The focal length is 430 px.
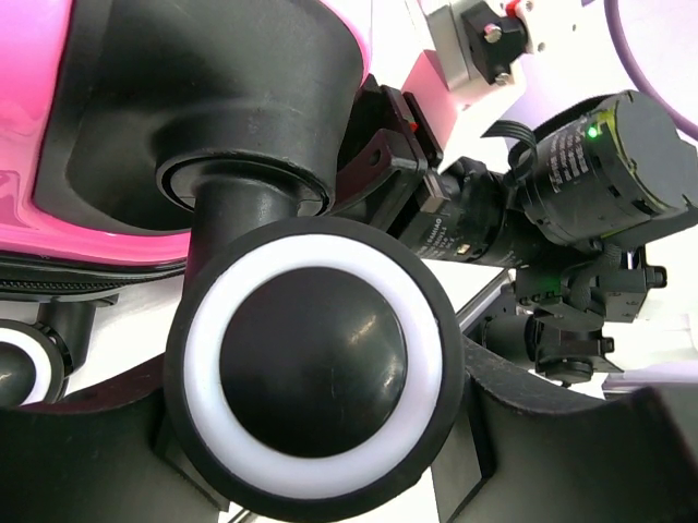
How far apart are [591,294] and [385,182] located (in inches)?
6.34

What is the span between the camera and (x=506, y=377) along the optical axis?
9.6 cm

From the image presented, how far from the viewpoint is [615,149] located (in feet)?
0.564

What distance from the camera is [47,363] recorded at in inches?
9.29

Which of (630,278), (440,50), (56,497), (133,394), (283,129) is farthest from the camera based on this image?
(630,278)

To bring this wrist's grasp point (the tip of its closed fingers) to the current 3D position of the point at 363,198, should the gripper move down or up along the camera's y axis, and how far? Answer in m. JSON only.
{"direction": "up", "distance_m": 0.046}

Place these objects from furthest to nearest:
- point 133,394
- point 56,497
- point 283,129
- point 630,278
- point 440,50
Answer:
point 630,278 > point 440,50 > point 283,129 > point 133,394 > point 56,497

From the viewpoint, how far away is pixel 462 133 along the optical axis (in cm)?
18.2

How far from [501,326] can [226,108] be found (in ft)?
1.450

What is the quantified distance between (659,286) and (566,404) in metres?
0.230

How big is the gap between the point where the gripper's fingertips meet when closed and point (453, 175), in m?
0.105

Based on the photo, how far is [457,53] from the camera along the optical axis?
0.537 feet

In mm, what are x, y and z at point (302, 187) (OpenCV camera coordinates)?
(-14, -23, 124)

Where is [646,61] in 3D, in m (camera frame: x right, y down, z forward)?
(0.379, -0.266, 0.544)

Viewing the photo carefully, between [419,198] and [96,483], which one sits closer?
[96,483]

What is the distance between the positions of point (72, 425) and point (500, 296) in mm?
525

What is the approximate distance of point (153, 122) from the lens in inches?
4.55

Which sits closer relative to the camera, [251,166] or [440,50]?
[251,166]

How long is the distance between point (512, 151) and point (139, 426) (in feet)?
0.677

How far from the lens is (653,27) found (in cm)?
52.8

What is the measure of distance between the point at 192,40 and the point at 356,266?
0.225 feet

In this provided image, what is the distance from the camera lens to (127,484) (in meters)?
0.083

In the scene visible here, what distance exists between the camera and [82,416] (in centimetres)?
7.3

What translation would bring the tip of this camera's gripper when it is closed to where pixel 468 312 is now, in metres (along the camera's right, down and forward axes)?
(0.144, 0.037, 0.358)

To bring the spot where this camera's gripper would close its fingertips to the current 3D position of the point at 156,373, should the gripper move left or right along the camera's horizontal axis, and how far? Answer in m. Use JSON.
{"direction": "left", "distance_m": 0.040}

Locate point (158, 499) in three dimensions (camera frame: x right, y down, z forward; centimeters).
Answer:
(-4.1, 4.9, 8.9)
